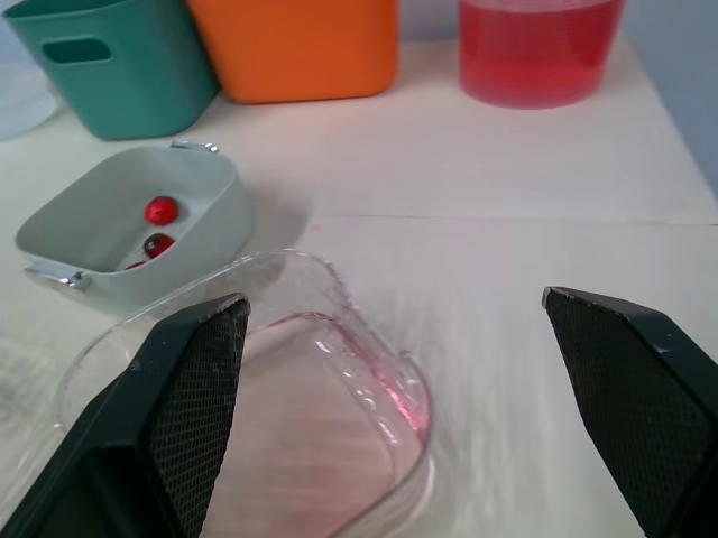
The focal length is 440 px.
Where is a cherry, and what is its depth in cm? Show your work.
Pixel: (163, 210)
Edge pixels: (145, 210), (177, 210)
Size in the image = 177 − 145 = 32 px
Real size ≈ 2.9 cm
Depth = focal length × real size / size in the image = 440 × 2.9 / 32 = 39.9 cm
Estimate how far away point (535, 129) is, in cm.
43.3
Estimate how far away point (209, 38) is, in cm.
49.3
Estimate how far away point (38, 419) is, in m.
0.280
